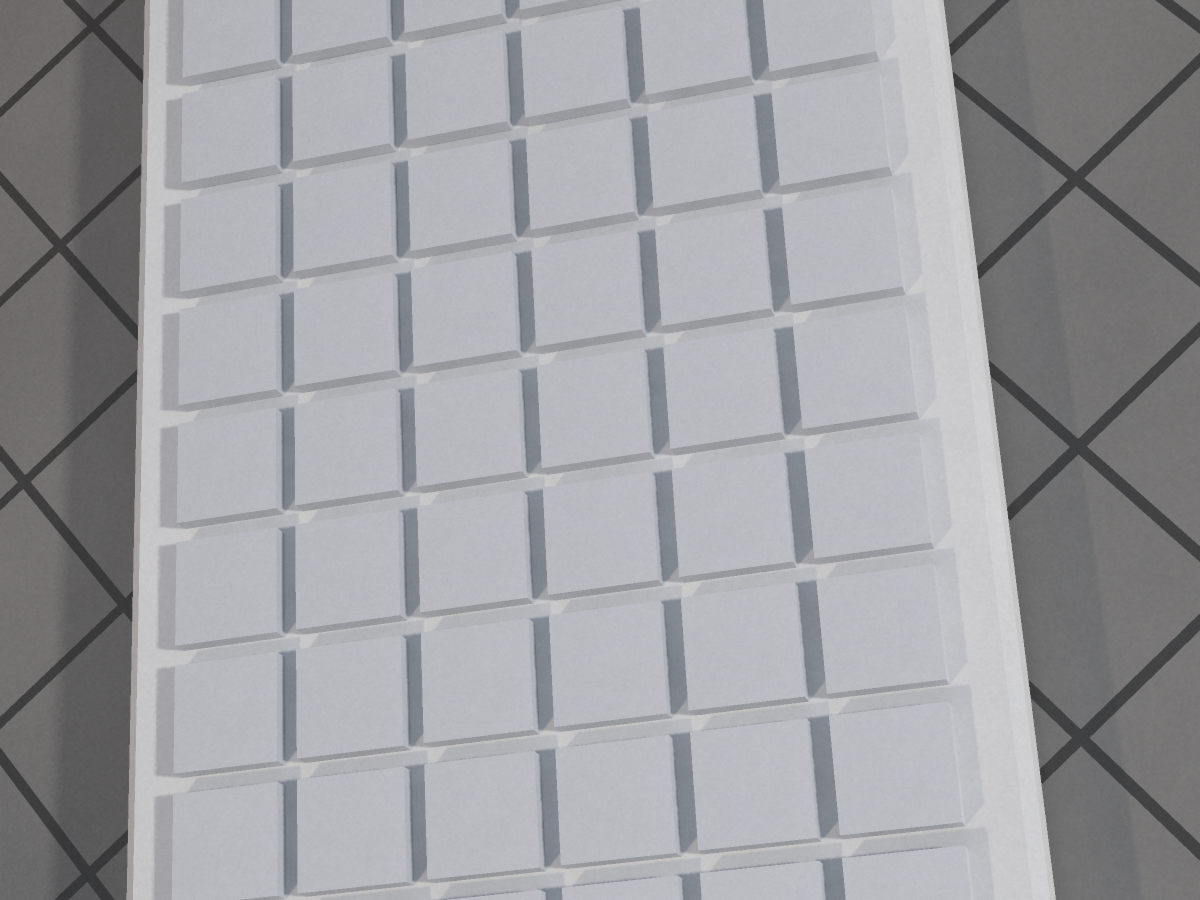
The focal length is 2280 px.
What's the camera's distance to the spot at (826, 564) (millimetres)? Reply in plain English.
In this image, the depth of the spot at (826, 564) is roughly 313mm.

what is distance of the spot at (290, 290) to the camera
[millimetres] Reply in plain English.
The range from the camera to the spot at (290, 290) is 351mm.

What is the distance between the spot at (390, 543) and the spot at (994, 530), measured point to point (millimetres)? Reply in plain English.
Straight-line distance, the spot at (390, 543) to the spot at (994, 530): 86mm.

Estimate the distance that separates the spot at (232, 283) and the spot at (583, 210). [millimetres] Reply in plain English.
In the real scene, the spot at (232, 283) and the spot at (583, 210) are separated by 57mm, point to point.

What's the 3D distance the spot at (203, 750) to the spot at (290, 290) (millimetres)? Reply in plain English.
The distance of the spot at (203, 750) from the spot at (290, 290) is about 73mm.

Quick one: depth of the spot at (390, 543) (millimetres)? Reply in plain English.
The spot at (390, 543) is at a depth of 329mm.

